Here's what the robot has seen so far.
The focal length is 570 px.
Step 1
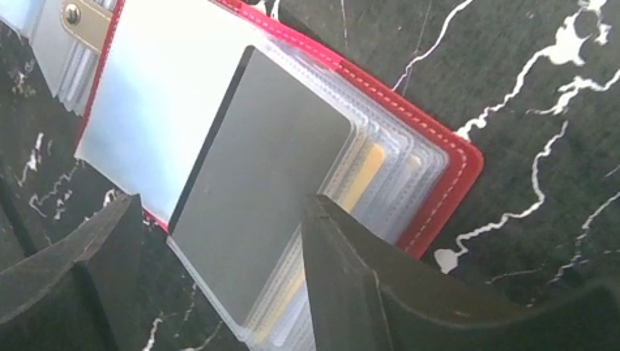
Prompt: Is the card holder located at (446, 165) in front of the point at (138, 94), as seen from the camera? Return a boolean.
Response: true

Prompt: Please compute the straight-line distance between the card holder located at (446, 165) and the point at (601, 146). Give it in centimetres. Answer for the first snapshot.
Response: 3.9 centimetres

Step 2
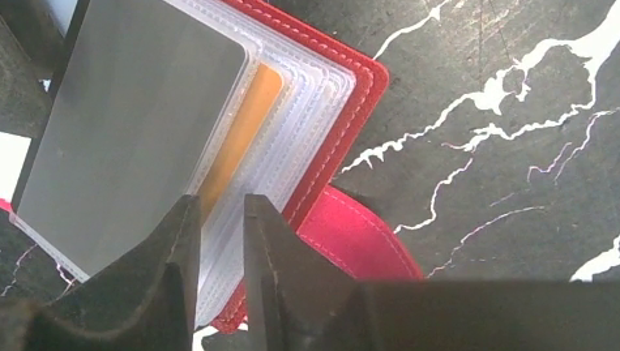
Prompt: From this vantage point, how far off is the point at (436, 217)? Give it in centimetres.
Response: 18.5 centimetres

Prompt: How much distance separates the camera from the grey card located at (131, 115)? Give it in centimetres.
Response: 13.8 centimetres

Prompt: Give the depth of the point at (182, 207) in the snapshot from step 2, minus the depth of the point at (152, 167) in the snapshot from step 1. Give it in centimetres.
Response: -10.0 centimetres

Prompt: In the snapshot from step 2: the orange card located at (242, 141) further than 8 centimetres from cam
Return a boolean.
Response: true

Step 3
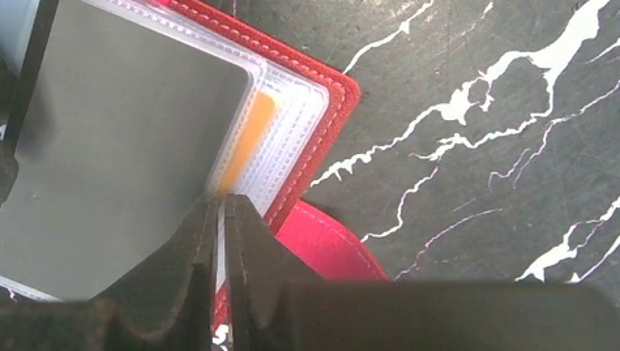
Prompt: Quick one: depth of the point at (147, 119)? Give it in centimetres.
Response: 13.6 centimetres

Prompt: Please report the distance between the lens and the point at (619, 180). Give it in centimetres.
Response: 18.7 centimetres

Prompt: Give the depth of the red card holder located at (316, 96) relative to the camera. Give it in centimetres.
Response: 15.0 centimetres

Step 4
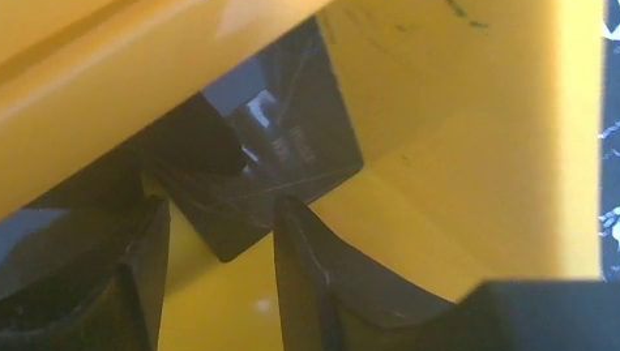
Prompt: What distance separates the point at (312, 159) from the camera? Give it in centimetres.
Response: 17.1 centimetres

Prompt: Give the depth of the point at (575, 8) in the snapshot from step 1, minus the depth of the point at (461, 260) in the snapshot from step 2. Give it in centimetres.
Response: -3.6 centimetres

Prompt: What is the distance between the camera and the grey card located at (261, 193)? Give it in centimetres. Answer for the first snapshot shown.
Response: 19.2 centimetres

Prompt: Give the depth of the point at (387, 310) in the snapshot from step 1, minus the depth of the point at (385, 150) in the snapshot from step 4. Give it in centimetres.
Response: -8.6 centimetres

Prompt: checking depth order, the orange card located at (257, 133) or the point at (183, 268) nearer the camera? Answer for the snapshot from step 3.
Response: the point at (183, 268)

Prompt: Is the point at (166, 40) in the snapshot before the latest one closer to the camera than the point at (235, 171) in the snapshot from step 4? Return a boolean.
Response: true

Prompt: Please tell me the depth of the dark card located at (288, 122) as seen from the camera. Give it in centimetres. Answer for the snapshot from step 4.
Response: 16.0 centimetres

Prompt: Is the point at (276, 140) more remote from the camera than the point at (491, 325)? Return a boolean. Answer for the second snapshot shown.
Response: true

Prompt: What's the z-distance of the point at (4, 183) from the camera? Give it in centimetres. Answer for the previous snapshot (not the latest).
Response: 12.3 centimetres

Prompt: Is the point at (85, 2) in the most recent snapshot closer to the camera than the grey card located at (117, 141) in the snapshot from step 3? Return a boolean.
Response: true

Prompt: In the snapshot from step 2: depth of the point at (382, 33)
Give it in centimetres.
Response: 16.3 centimetres

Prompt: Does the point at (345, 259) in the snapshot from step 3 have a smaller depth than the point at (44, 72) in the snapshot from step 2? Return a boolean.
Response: false

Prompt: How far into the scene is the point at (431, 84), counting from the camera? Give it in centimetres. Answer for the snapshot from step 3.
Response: 16.6 centimetres

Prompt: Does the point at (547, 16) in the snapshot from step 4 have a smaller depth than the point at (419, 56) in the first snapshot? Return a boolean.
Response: true

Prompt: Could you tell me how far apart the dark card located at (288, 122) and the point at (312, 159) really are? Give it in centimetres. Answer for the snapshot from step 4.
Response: 1.7 centimetres

